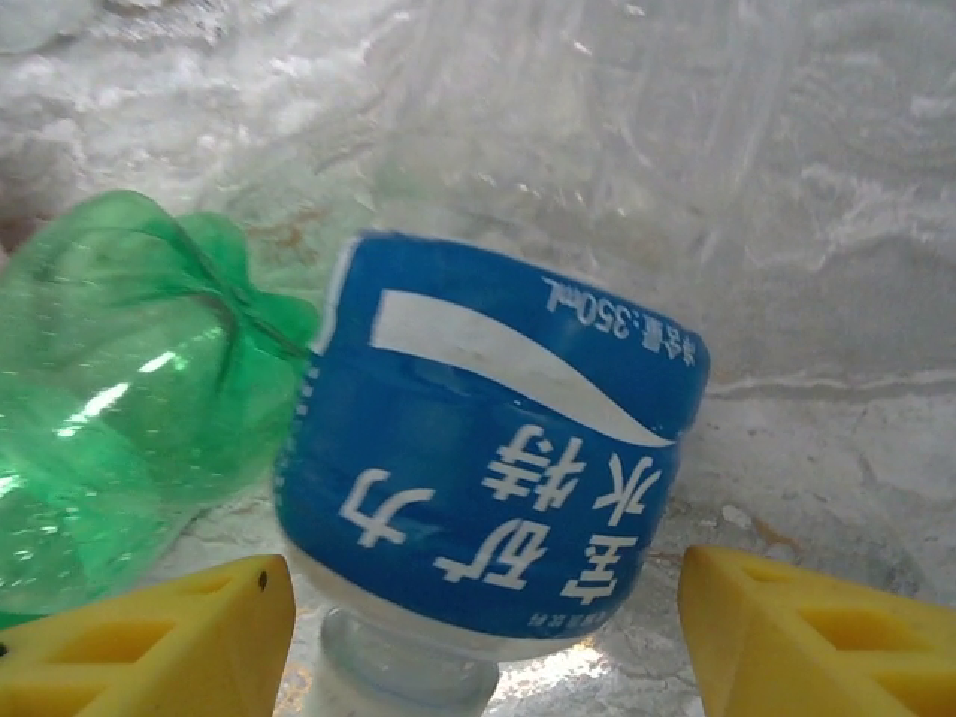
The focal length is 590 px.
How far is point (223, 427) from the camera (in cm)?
10.3
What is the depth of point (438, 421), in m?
0.07
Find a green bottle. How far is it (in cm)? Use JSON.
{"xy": [151, 369], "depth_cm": 9.3}
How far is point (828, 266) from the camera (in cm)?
11.8
